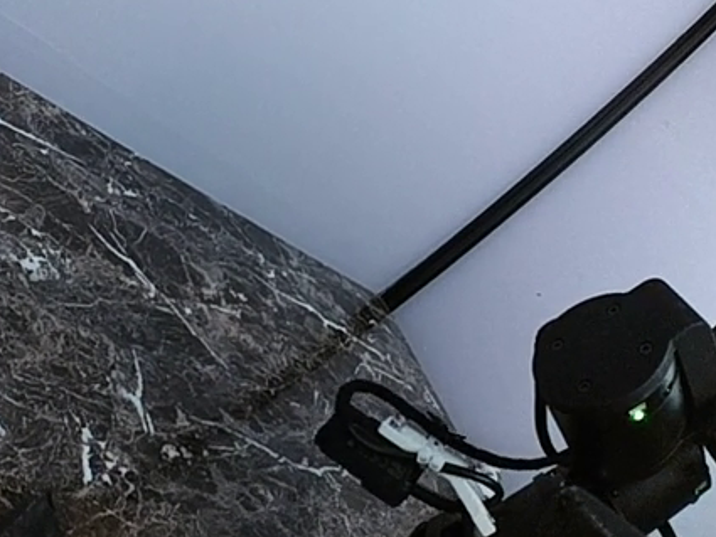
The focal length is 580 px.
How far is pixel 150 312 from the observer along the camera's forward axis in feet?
1.455

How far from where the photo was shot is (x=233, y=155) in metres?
0.711

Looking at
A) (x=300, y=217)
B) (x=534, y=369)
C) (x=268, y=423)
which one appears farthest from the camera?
(x=300, y=217)

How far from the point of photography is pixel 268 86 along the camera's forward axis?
0.659 m

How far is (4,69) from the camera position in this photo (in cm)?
48.5

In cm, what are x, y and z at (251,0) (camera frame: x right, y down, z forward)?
(-11.0, -28.7, 56.6)

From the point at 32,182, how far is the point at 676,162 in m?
0.968

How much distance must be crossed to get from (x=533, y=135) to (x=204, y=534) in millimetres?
837

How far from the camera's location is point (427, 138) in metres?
0.843

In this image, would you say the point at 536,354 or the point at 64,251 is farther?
the point at 64,251

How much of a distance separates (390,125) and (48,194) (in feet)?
1.633

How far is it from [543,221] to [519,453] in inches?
16.05

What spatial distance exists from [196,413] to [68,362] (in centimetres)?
11.1

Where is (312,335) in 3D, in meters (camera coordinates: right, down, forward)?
(-0.053, 0.080, 0.683)

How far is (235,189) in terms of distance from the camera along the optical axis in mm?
755

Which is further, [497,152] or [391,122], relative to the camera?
[497,152]

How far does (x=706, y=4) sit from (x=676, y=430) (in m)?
1.055

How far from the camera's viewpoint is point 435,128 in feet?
2.747

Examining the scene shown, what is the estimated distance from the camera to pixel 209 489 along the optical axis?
0.367 m

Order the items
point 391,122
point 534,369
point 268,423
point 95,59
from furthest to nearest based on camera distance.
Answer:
point 391,122 → point 95,59 → point 268,423 → point 534,369

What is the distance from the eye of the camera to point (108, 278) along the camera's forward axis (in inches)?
16.71

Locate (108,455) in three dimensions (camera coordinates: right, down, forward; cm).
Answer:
(-14.6, 11.4, 31.1)

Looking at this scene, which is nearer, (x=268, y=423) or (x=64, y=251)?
(x=64, y=251)
